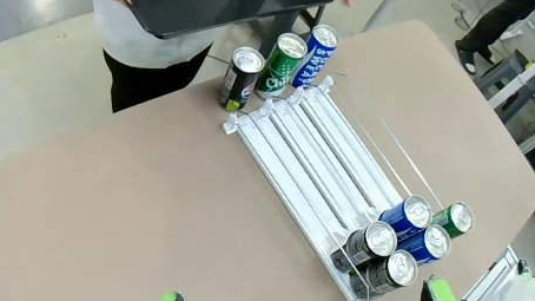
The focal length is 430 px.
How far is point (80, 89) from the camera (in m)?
1.615
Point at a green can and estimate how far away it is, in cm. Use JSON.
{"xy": [289, 51], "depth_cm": 66.8}
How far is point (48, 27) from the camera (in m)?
1.676
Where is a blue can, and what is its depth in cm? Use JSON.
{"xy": [409, 216], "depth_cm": 60.0}
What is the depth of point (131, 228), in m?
0.602
